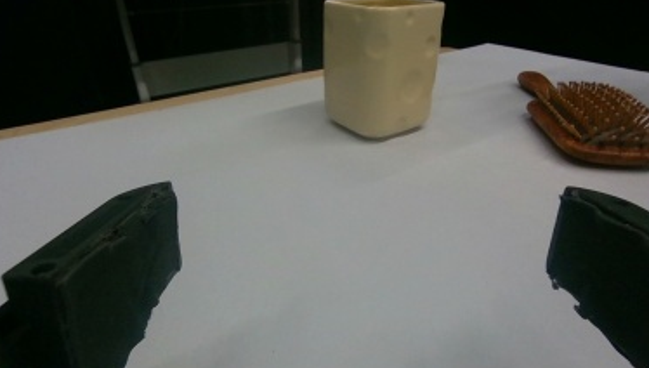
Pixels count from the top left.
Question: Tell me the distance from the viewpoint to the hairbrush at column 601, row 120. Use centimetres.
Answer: 30.5 centimeters

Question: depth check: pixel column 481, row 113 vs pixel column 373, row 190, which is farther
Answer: Pixel column 481, row 113

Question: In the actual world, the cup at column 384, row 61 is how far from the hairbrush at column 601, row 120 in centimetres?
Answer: 18.5 centimeters

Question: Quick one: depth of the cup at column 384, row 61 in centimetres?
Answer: 29.9 centimeters

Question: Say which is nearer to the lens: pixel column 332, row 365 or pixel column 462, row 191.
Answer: Pixel column 332, row 365

